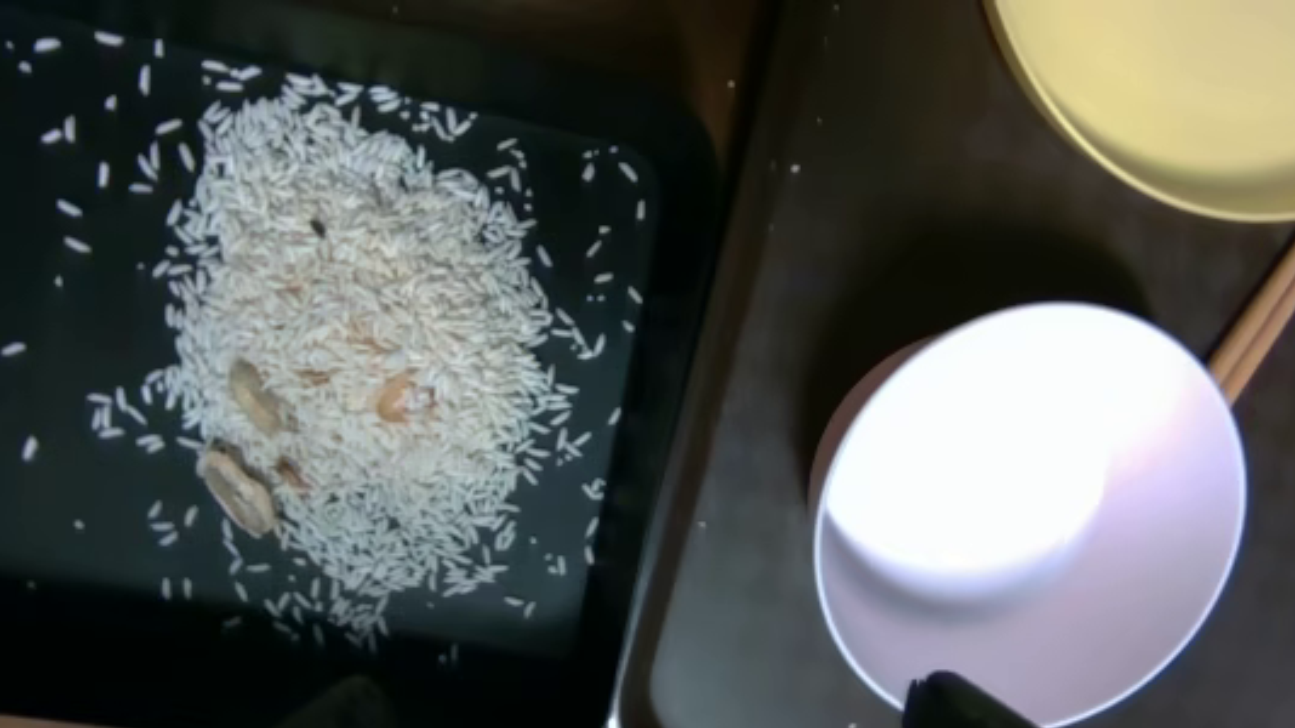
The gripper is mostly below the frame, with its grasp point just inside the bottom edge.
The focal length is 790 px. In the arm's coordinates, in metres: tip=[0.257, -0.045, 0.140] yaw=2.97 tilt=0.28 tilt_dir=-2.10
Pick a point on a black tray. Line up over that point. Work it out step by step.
Black tray: at (32, 629)
Where the gripper would land: (591, 455)
Gap right in the picture ≈ -0.168 m
Gap up in the picture ≈ -0.050 m
Picture right, in the arm's axes = (cos(yaw), sin(yaw)) = (cos(2.97), sin(2.97)) = (-0.985, 0.171)
Picture up, in the arm's axes = (-sin(yaw), cos(yaw)) = (-0.171, -0.985)
Move = gap right × picture right + gap up × picture up = -0.168 × (-0.985, 0.171) + (-0.050) × (-0.171, -0.985) = (0.174, 0.021) m
Target = tip + move = (0.257, -0.045) + (0.174, 0.021) = (0.431, -0.024) m
Length of the move = √(0.174² + 0.021²) = 0.175 m
Lined up to begin with (within 0.02 m)? 0.175 ≥ 0.02, so no
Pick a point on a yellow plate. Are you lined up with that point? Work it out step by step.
Yellow plate: at (1233, 98)
Where the gripper would land: (591, 455)
Gap right in the picture ≈ 0.190 m
Gap up in the picture ≈ 0.108 m
Picture right, in the arm's axes = (cos(yaw), sin(yaw)) = (cos(2.97), sin(2.97)) = (-0.985, 0.171)
Picture up, in the arm's axes = (-sin(yaw), cos(yaw)) = (-0.171, -0.985)
Move = gap right × picture right + gap up × picture up = 0.190 × (-0.985, 0.171) + 0.108 × (-0.171, -0.985) = (-0.206, -0.074) m
Target = tip + move = (0.257, -0.045) + (-0.206, -0.074) = (0.051, -0.119) m
Length of the move = √((-0.206)² + (-0.074)²) = 0.219 m
Lined up (within 0.02 m)? 0.219 ≥ 0.02, so no
